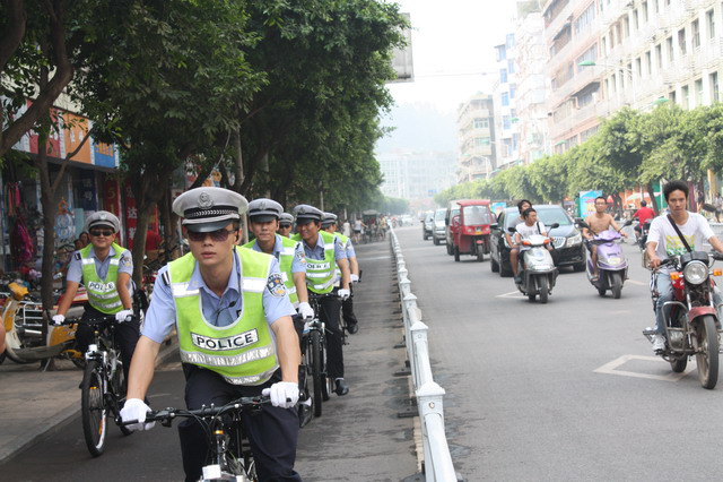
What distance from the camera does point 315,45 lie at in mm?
20422

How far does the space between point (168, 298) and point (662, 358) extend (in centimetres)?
677

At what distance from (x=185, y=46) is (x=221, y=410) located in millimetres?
9733

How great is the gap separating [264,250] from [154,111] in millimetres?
7481

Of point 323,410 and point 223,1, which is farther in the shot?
point 223,1

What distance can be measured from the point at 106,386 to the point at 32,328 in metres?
6.94

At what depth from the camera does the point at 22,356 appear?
12797 millimetres

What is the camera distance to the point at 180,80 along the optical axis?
49.6 feet

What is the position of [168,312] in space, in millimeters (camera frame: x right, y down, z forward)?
(-785, 293, 4176)

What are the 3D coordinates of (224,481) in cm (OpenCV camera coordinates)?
(-48, 83, 355)

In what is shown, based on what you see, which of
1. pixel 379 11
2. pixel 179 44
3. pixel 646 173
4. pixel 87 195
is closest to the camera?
pixel 179 44

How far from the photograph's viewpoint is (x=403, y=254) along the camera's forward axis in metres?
44.8

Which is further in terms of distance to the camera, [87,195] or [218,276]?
[87,195]

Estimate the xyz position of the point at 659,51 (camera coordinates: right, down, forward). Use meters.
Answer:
(16.91, -10.75, 58.19)

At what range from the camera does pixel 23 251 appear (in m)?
19.1

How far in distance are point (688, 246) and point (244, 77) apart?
8.82 m

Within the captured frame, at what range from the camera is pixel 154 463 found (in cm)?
755

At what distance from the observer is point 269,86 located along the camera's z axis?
22.0 m

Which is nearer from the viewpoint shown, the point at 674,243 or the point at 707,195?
the point at 674,243

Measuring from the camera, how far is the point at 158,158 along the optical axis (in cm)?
1755

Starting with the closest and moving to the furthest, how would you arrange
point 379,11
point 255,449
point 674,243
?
point 255,449 < point 674,243 < point 379,11

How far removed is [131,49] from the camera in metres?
12.5

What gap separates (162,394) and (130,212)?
1806 centimetres
